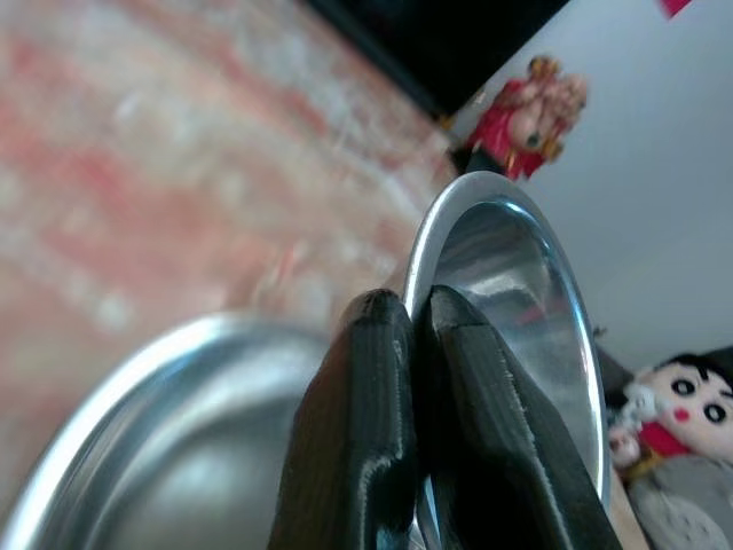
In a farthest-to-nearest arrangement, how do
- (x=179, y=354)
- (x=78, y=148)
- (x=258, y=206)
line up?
(x=258, y=206) > (x=78, y=148) > (x=179, y=354)

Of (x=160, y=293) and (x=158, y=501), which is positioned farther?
(x=160, y=293)

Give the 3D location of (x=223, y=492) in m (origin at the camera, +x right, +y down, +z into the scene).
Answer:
(-0.052, 0.078, 0.165)

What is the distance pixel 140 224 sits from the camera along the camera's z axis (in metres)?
0.23

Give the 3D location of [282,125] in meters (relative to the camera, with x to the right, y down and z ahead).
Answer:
(-0.076, -0.128, 0.401)

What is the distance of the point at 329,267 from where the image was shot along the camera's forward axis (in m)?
0.32

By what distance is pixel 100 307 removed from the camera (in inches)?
7.35

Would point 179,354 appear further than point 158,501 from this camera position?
Yes

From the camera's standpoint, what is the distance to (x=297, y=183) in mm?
358

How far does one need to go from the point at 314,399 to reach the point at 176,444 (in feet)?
0.41

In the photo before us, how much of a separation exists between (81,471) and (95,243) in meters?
0.10

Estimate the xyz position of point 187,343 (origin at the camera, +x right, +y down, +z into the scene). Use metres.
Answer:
(-0.078, 0.030, 0.199)

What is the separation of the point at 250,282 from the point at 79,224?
8.5cm

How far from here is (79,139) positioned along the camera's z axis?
234 mm

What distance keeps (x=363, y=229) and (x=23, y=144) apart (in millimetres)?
237

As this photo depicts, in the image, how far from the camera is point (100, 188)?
224 millimetres

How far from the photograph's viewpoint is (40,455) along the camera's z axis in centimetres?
13.9

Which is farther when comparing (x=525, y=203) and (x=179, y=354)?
(x=179, y=354)

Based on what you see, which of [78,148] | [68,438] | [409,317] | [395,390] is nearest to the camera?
[395,390]

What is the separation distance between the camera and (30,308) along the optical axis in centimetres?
16.9

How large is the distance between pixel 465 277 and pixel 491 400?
4.15 inches

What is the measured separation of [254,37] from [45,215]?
1.192ft

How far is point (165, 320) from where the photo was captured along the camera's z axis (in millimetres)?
202
